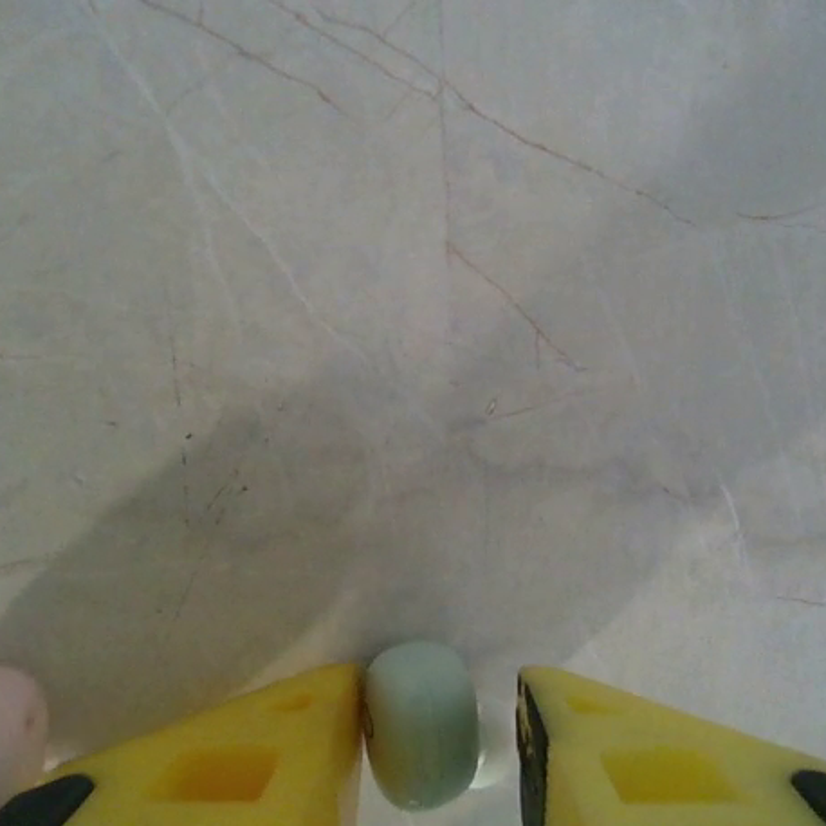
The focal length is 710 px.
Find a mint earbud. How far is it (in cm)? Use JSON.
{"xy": [421, 722], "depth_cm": 8.3}
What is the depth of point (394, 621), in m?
0.10
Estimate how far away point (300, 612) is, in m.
0.09
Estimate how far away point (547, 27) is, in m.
0.08
